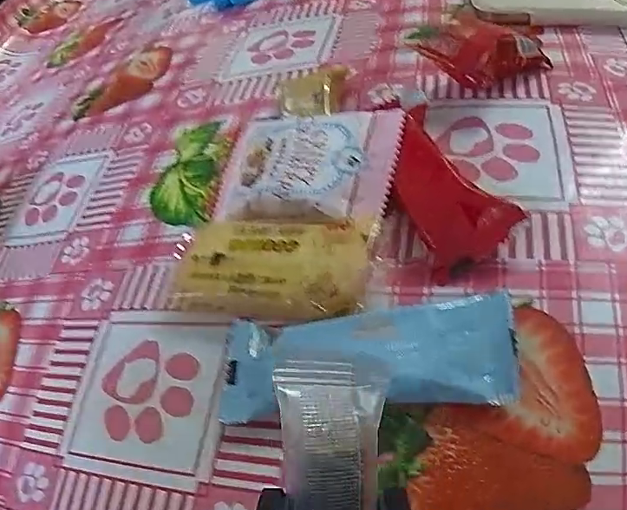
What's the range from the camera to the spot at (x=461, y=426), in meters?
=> 0.156 m
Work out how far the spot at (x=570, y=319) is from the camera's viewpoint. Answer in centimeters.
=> 16.8 cm
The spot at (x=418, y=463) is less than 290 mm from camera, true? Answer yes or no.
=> Yes
